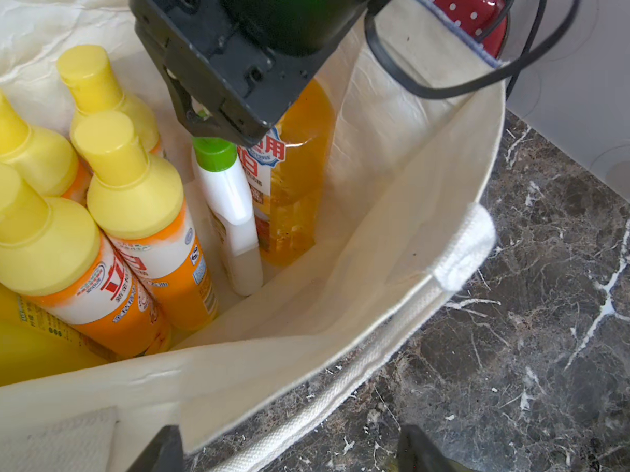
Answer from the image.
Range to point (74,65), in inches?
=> 7.0 in
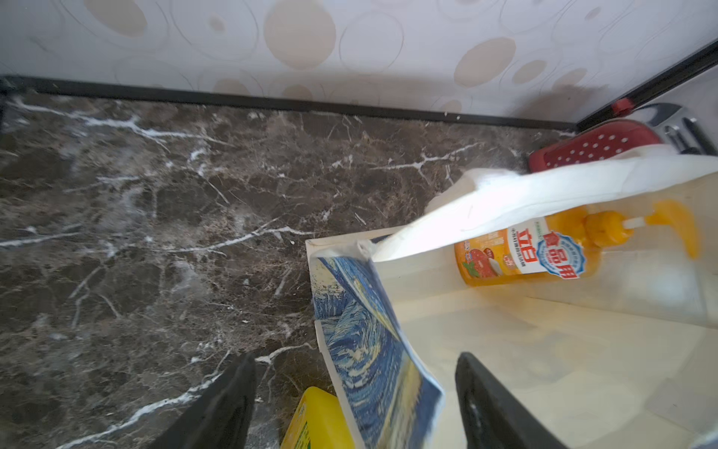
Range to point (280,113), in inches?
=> 17.2 in
